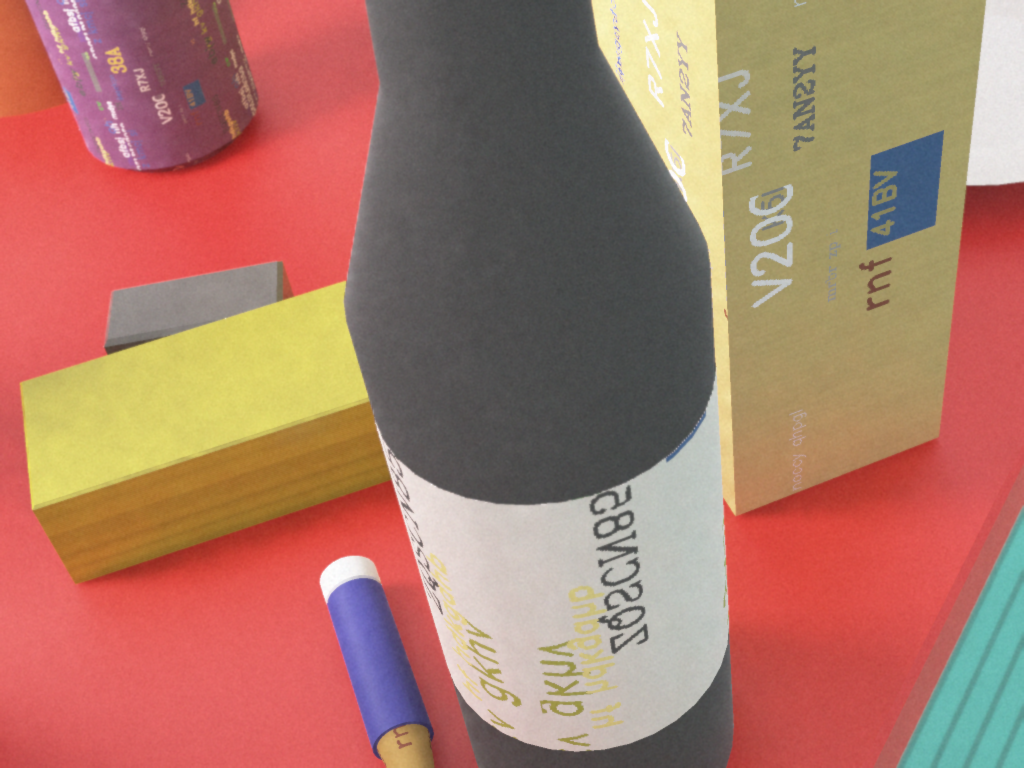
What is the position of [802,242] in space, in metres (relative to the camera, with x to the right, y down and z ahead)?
(0.063, -0.031, 0.311)

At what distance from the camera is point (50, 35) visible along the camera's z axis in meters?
0.475

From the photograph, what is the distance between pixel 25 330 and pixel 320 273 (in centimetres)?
9.7

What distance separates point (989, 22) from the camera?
1.644 ft

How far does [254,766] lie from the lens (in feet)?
1.096

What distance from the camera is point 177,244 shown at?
0.481 meters

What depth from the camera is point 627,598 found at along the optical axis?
0.815ft

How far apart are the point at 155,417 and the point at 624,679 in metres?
0.166

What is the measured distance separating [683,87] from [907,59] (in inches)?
1.77

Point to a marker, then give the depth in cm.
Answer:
(377,664), 33.2 cm

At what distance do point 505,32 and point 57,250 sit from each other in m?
0.340

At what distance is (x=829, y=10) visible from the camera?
0.895 feet

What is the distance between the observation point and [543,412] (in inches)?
8.38

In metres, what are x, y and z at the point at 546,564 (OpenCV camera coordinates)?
(0.006, 0.030, 0.238)

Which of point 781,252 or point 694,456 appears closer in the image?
point 694,456

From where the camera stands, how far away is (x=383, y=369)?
0.723 ft

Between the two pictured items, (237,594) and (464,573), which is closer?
(464,573)

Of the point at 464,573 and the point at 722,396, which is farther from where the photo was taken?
the point at 722,396
